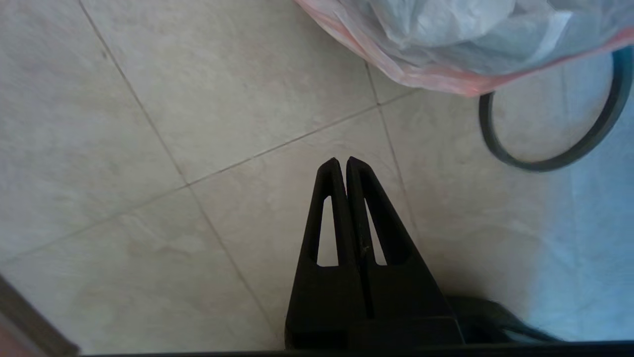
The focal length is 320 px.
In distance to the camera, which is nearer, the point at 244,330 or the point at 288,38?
the point at 288,38

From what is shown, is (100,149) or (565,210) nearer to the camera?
(100,149)

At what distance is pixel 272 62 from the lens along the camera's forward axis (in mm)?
433

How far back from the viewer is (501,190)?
571 millimetres

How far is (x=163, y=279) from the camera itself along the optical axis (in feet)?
1.71

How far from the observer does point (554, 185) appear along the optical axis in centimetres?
58.6

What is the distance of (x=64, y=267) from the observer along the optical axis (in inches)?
19.07

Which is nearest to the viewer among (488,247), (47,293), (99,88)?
(99,88)

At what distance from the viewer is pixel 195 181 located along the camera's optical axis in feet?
1.55

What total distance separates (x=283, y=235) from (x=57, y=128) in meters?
0.34

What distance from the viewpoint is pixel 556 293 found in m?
0.69

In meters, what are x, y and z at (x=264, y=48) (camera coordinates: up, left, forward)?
(0.177, 0.070, 0.426)

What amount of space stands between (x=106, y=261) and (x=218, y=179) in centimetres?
22.0

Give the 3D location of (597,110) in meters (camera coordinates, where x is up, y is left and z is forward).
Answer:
(0.123, -0.481, 0.546)

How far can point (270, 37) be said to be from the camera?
0.42 m

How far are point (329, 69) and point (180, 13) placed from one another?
7.92 inches

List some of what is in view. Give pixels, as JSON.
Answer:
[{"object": "bag", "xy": [446, 34]}]

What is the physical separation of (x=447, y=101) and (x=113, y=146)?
48.9cm
